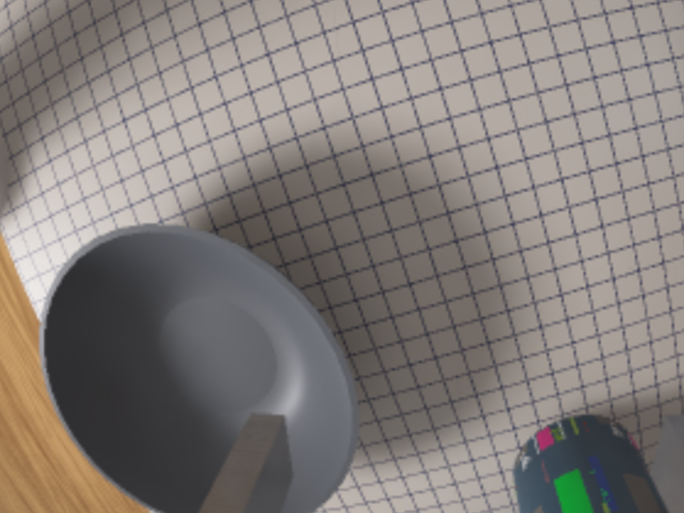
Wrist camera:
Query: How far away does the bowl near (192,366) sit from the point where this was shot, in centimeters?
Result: 26.4
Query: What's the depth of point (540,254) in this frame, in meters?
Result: 0.224
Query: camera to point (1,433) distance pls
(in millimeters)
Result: 1174
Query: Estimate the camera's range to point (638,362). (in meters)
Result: 0.230
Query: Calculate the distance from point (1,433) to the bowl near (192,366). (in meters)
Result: 1.276
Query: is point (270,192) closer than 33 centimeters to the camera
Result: Yep.
